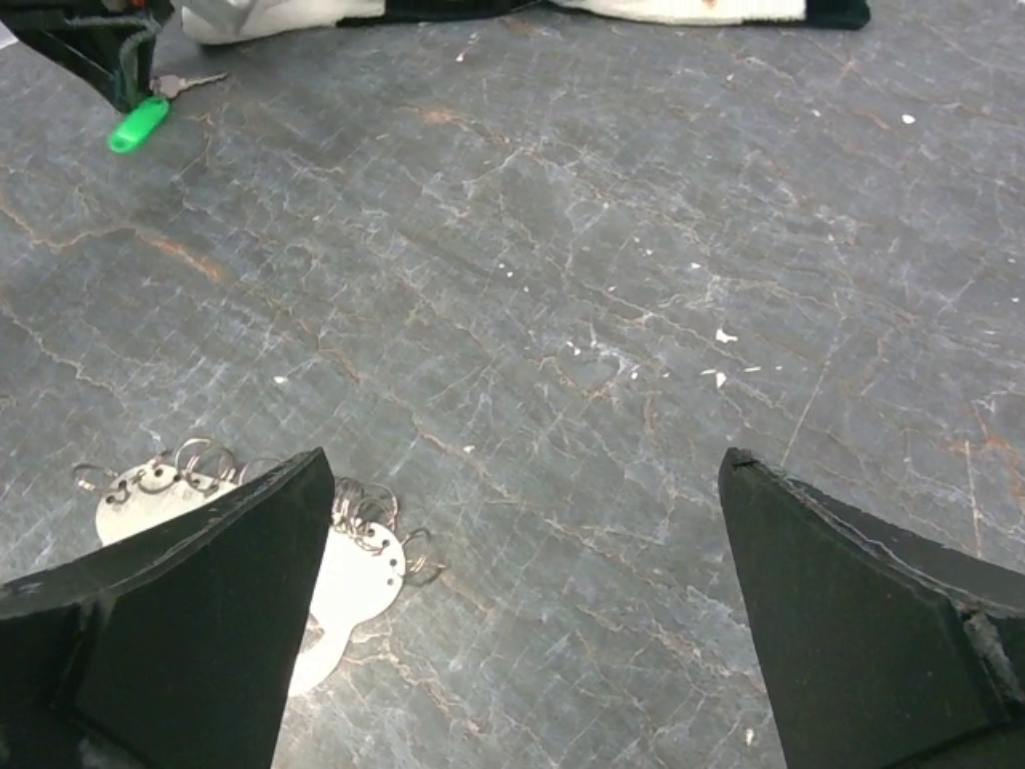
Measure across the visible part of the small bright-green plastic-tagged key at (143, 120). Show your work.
Actual span ≈ 4.7 cm
Edge pixels: (114, 150), (165, 100)
Span in the image = √((165 - 114)² + (150 - 100)²) = 71 px
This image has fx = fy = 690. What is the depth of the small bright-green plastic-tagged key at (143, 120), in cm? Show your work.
Depth = focal length × actual span / span in the image = 690 × 4.7 / 71 = 45.7 cm
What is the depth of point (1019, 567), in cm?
29.5
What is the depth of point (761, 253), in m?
0.377
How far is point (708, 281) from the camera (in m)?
0.370
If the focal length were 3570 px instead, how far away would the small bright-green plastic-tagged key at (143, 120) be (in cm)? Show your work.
Depth = focal length × actual span / span in the image = 3570 × 4.7 / 71 = 236.3 cm
